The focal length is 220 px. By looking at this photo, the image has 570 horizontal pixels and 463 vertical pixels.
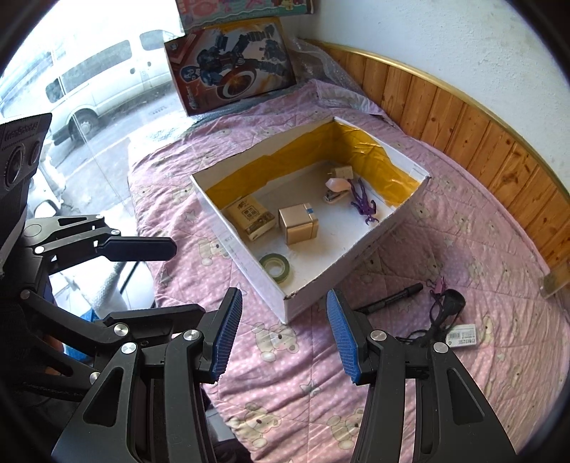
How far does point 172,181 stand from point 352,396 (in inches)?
21.49

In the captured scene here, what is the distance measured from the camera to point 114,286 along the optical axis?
2.249ft

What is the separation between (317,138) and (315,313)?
326 millimetres

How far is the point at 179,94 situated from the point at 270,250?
659 millimetres

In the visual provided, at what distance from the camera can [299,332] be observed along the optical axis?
281mm

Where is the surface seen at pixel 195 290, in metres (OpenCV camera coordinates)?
(-0.135, 0.084, 0.314)

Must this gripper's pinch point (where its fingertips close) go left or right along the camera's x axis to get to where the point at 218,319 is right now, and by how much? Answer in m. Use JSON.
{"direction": "left", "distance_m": 0.029}

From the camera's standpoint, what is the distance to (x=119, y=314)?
7.7cm

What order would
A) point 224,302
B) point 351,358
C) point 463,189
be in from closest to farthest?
point 351,358, point 224,302, point 463,189

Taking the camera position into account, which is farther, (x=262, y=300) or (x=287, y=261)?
(x=287, y=261)

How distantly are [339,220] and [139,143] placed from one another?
0.669 metres

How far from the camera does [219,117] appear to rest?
604mm

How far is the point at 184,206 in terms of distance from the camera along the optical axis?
40.6 centimetres

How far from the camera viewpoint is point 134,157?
1.747ft

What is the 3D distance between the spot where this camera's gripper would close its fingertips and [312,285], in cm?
8.0

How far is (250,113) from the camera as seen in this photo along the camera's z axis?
2.034 ft

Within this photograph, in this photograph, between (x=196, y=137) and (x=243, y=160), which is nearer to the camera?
(x=243, y=160)

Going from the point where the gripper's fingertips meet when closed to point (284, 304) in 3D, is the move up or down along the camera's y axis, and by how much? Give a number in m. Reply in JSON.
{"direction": "down", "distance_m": 0.029}

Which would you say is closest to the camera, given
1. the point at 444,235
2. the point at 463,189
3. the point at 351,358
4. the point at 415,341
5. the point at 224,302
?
the point at 351,358

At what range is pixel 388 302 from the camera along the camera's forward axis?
0.288m

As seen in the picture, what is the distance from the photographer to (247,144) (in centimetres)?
53.7

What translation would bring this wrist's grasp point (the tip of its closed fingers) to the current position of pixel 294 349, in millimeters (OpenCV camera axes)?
(16, 115, 136)

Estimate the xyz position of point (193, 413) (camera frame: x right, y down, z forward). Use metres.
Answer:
(-0.024, 0.049, 0.042)

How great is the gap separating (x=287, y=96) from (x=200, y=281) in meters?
0.677

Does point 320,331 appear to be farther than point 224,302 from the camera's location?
Yes

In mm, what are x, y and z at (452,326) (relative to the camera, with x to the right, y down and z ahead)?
(269, 143, 248)

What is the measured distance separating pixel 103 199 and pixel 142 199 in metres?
1.180
